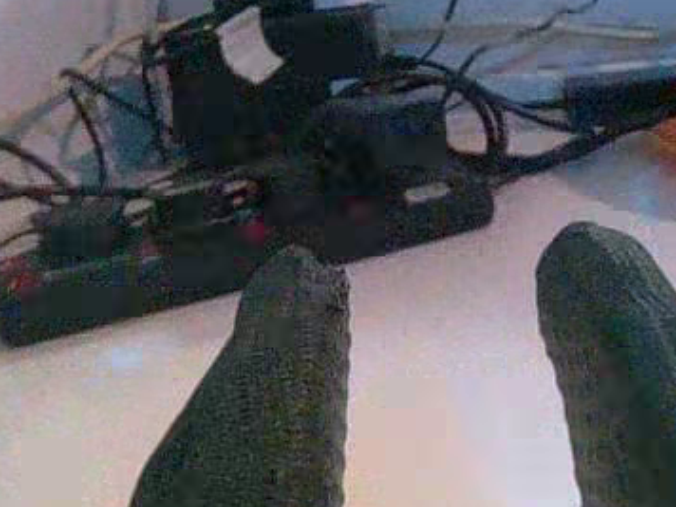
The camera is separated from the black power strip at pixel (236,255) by 14.3 inches.
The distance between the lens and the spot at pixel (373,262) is 14.9 inches.
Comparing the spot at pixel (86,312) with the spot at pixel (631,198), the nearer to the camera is the spot at pixel (86,312).
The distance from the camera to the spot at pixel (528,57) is 23.8 inches.
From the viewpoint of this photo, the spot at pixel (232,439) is 2.6 inches away.
